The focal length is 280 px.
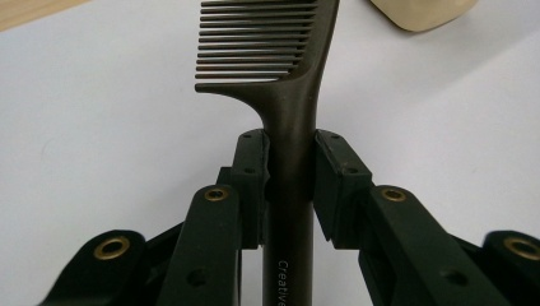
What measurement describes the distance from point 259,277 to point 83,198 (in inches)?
4.64

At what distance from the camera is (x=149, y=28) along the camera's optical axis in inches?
9.14

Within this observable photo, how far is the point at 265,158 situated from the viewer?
8.8 cm

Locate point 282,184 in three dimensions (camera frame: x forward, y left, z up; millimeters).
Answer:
(97, -4, -11)

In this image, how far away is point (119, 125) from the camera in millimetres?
192

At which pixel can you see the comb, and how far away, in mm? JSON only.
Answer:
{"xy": [289, 109], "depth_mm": 96}

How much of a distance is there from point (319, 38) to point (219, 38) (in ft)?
0.114

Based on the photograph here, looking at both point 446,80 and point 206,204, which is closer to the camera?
point 206,204

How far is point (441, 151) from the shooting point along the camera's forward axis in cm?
18.7

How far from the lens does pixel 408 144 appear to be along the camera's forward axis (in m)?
0.189

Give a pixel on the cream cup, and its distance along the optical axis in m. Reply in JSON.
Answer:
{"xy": [423, 13], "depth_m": 0.211}

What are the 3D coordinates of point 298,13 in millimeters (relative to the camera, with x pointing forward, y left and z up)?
(95, -10, 48)

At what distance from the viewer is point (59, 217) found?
16.4 centimetres

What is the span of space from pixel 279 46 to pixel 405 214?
0.067 meters

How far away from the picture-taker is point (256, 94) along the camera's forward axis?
0.095 metres

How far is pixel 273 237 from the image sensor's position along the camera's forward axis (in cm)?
9.7

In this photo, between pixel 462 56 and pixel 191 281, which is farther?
pixel 462 56

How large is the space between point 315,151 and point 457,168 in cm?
13.6
